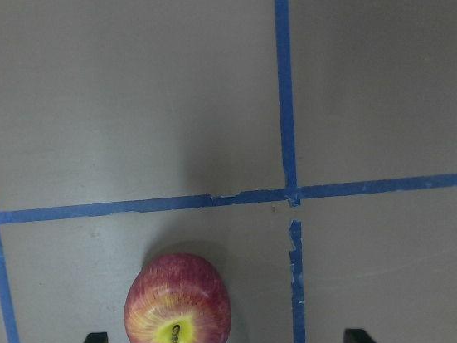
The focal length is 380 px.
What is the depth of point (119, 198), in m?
0.303
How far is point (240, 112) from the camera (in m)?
0.288
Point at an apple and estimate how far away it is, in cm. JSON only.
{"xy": [177, 303], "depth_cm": 25.1}
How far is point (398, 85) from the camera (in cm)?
28.2
